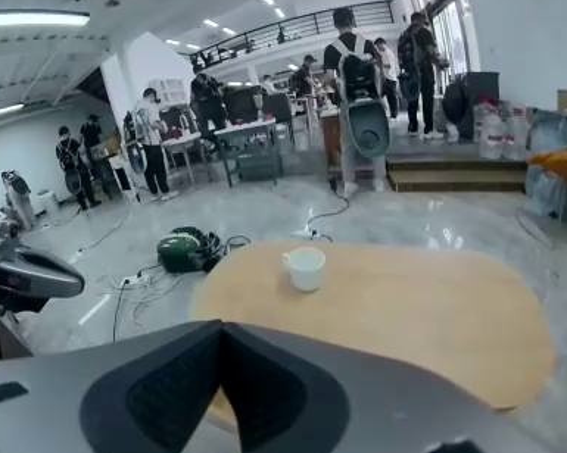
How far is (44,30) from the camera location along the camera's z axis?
1062 mm

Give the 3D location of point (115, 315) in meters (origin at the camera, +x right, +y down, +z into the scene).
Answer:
(-1.043, 0.623, 1.113)

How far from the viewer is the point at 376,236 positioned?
1.708 meters

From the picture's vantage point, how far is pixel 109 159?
294.0 centimetres

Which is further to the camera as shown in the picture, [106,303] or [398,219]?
[398,219]

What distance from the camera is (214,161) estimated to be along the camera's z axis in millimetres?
3476

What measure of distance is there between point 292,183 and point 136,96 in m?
3.236

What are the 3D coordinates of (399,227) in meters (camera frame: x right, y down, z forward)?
(0.926, 0.016, 1.760)

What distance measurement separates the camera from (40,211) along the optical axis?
3249 millimetres

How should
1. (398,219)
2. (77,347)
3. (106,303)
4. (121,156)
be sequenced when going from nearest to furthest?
1. (77,347)
2. (106,303)
3. (398,219)
4. (121,156)

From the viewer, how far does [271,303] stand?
634mm

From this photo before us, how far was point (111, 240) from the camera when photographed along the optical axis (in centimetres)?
198.6

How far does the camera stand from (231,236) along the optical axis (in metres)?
1.906

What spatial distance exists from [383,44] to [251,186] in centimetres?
430.3

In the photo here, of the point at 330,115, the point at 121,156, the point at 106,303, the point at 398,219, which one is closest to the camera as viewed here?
the point at 106,303

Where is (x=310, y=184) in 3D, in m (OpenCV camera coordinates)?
(0.341, -0.519, 2.791)

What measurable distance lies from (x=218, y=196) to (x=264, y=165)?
2.825 ft

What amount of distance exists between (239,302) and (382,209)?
176.8cm

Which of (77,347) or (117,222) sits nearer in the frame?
(77,347)

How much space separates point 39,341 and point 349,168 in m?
3.060

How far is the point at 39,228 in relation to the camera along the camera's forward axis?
257.2 centimetres

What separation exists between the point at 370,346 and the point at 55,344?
1698 millimetres
